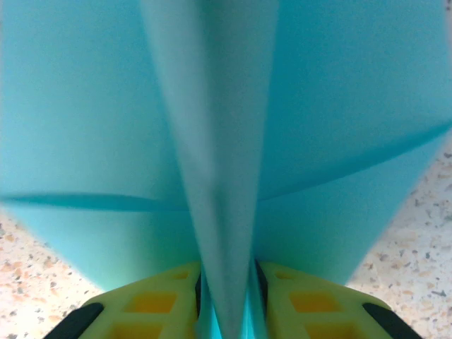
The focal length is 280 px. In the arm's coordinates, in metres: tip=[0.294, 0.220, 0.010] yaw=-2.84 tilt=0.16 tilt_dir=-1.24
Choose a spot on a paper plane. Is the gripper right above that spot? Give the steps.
Paper plane: at (332, 127)
Where the gripper would land: (231, 275)
Error right in the picture: about 0.029 m
Error up in the picture: about 0.050 m
Picture right, in the arm's axes = (cos(yaw), sin(yaw)) = (cos(-2.84), sin(-2.84)) = (-0.955, -0.297)
Picture up, in the arm's axes = (-sin(yaw), cos(yaw)) = (0.297, -0.955)
Move = error right * picture right + error up * picture up = 0.029 * (-0.955, -0.297) + 0.050 * (0.297, -0.955) = (-0.013, -0.056) m
Target = tip + move = (0.294, 0.220) + (-0.013, -0.056) = (0.281, 0.164) m
Distance to move = sqrt((-0.013)^2 + (-0.056)^2) = 0.057 m
Lined up (within 0.02 m)? 0.057 >= 0.02, so no
